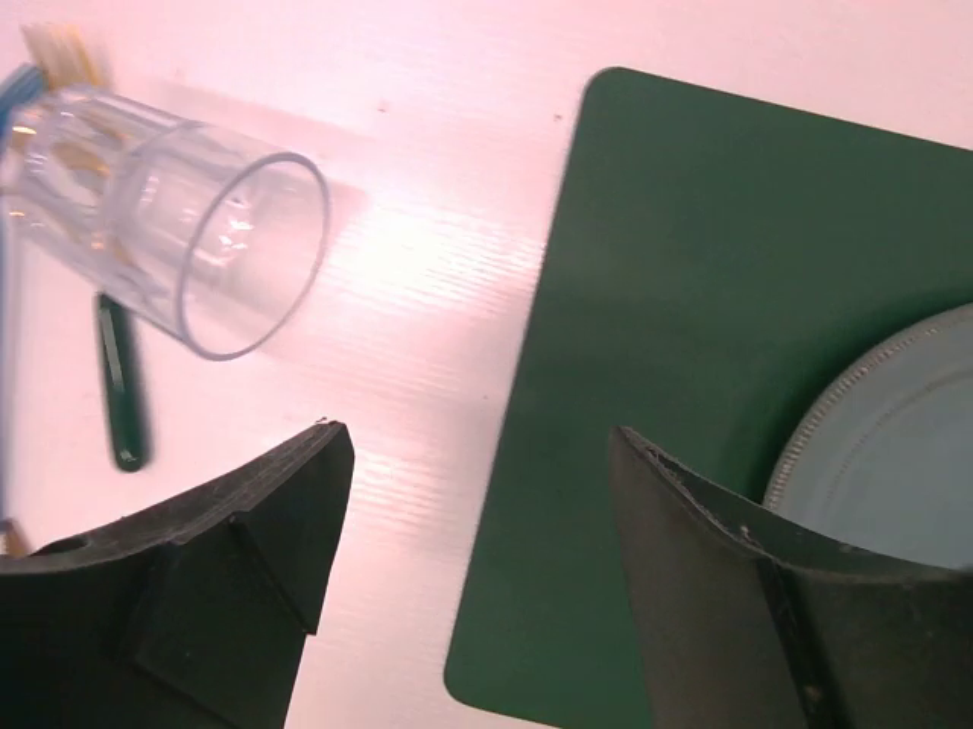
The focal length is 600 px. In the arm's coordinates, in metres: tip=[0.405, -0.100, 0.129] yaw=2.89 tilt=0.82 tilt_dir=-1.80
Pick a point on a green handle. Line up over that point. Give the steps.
Green handle: at (116, 342)
Where the gripper would land: (491, 387)
Offset right in the picture: about -0.169 m
Offset up in the picture: about 0.019 m
Picture right, in the arm's axes = (cos(yaw), sin(yaw)) = (cos(2.89), sin(2.89)) = (-0.969, 0.249)
Picture up, in the arm's axes = (-sin(yaw), cos(yaw)) = (-0.249, -0.969)
Move = offset right * picture right + offset up * picture up = -0.169 * (-0.969, 0.249) + 0.019 * (-0.249, -0.969) = (0.159, -0.060) m
Goal = tip + move = (0.405, -0.100) + (0.159, -0.060) = (0.564, -0.160) m
Length of the move = sqrt(0.159^2 + (-0.060)^2) = 0.170 m
Already lined up (within 0.02 m)? 0.170 >= 0.02, so no
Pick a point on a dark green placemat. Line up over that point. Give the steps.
Dark green placemat: at (741, 242)
Where the gripper would land: (491, 387)
Offset right in the picture: about 0.106 m
Offset up in the picture: about 0.064 m
Picture right, in the arm's axes = (cos(yaw), sin(yaw)) = (cos(2.89), sin(2.89)) = (-0.969, 0.249)
Picture up, in the arm's axes = (-sin(yaw), cos(yaw)) = (-0.249, -0.969)
Move = offset right * picture right + offset up * picture up = 0.106 * (-0.969, 0.249) + 0.064 * (-0.249, -0.969) = (-0.119, -0.036) m
Goal = tip + move = (0.405, -0.100) + (-0.119, -0.036) = (0.286, -0.136) m
Length of the move = sqrt((-0.119)^2 + (-0.036)^2) = 0.124 m
Already lined up (within 0.02 m)? 0.124 >= 0.02, so no
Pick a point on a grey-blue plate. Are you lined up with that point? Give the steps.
Grey-blue plate: at (873, 471)
Where the gripper would land: (491, 387)
Offset right in the picture: about 0.163 m
Offset up in the picture: about -0.032 m
Picture right, in the arm's axes = (cos(yaw), sin(yaw)) = (cos(2.89), sin(2.89)) = (-0.969, 0.249)
Picture up, in the arm's axes = (-sin(yaw), cos(yaw)) = (-0.249, -0.969)
Move = offset right * picture right + offset up * picture up = 0.163 * (-0.969, 0.249) + (-0.032) * (-0.249, -0.969) = (-0.150, 0.072) m
Goal = tip + move = (0.405, -0.100) + (-0.150, 0.072) = (0.255, -0.028) m
Length of the move = sqrt((-0.150)^2 + 0.072^2) = 0.166 m
Lined up (within 0.02 m)? 0.166 >= 0.02, so no
